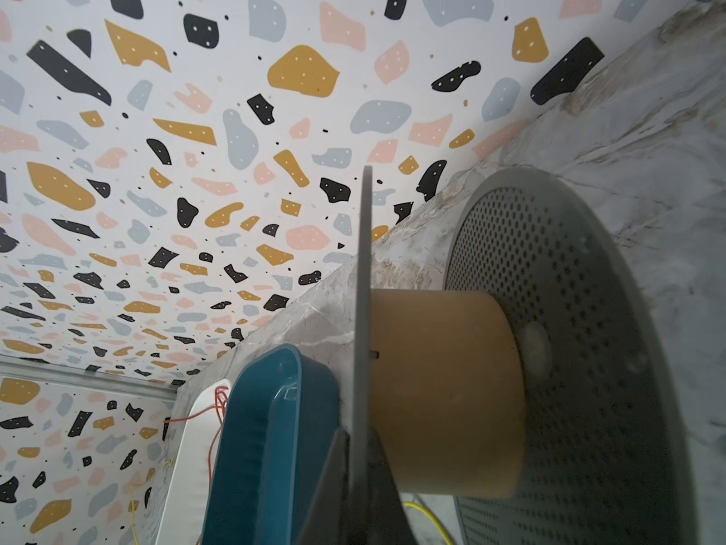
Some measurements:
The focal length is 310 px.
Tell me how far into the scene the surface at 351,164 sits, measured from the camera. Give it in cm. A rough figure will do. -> 35 centimetres
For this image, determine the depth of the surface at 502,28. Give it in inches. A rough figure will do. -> 10 inches
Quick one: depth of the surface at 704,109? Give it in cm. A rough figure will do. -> 20 centimetres
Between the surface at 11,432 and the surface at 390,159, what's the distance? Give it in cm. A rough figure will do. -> 92 centimetres
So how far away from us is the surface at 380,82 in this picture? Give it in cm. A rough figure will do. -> 29 centimetres
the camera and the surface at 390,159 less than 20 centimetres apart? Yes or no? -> no
